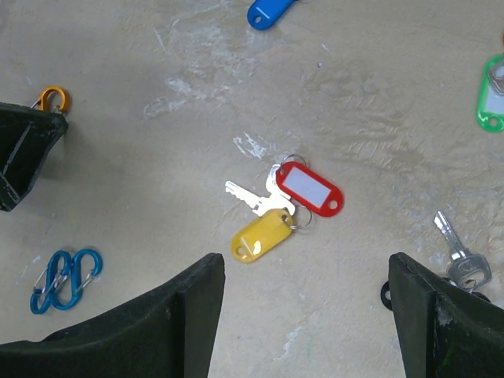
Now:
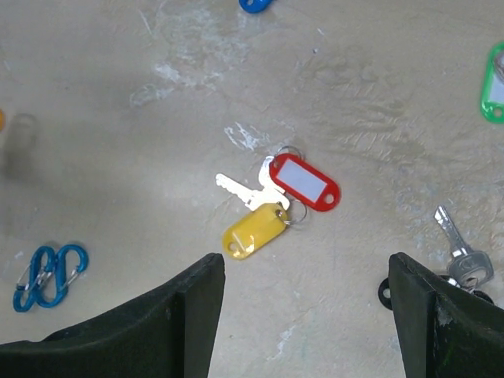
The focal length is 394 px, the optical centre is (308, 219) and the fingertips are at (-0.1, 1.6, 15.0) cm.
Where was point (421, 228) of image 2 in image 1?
[421, 232]
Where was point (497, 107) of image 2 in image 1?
[492, 117]
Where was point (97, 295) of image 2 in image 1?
[110, 298]
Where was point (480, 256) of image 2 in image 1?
[478, 259]
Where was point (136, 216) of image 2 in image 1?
[149, 222]
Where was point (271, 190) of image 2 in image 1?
[277, 196]
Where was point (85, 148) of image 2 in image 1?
[101, 157]
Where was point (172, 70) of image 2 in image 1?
[184, 83]
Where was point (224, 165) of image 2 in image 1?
[233, 173]
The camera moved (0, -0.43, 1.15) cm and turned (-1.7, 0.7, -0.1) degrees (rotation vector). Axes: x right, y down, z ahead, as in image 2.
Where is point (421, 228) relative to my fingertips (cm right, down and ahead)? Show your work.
In image 1: (421, 232)
Lens distortion: small
With the camera's turn undone = (421, 232) rotated by (1.7, -0.7, 0.1) degrees = (416, 220)
Parallax in y = 220 - 228 = -8 px, too small to triangulate
Depth ~ 24.0 cm
Right of the camera = (x - centre x) * depth / focal length = (421 - 308) * 24.0 / 394 = 6.9 cm
Down from the camera = (y - centre y) * depth / focal length = (228 - 219) * 24.0 / 394 = 0.5 cm
Offset = (right, down, depth) - fingertips = (6.9, 0.5, 24.0) - (-0.1, 1.6, 15.0) = (7.0, -1.1, 9.0) cm
Would closing now pinch that exact spot? no
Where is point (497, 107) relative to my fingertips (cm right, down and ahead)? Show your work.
In image 1: (492, 117)
Lens distortion: small
With the camera's turn undone = (492, 117) rotated by (1.7, -0.7, 0.1) degrees = (488, 105)
Parallax in x = 488 - 497 = -9 px, too small to triangulate
Depth ~ 23.2 cm
Right of the camera = (x - centre x) * depth / focal length = (497 - 308) * 23.2 / 394 = 11.1 cm
Down from the camera = (y - centre y) * depth / focal length = (107 - 219) * 23.2 / 394 = -6.6 cm
Offset = (right, down, depth) - fingertips = (11.1, -6.6, 23.2) - (-0.1, 1.6, 15.0) = (11.2, -8.2, 8.2) cm
Would closing now pinch that exact spot? no
